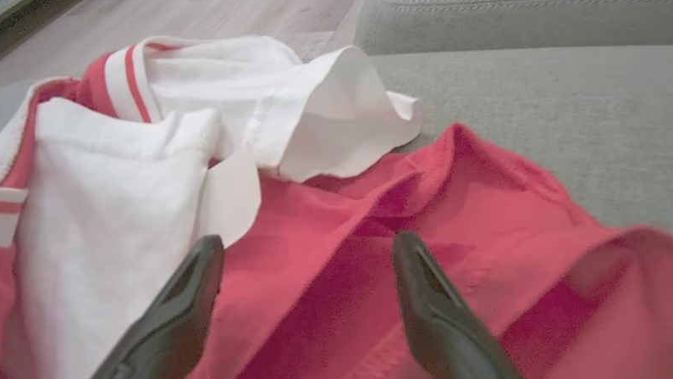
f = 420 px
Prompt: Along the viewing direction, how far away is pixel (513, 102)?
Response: 22.9 cm

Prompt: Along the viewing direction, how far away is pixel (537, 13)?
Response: 40.5 cm

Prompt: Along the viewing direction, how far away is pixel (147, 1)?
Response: 170.7 cm

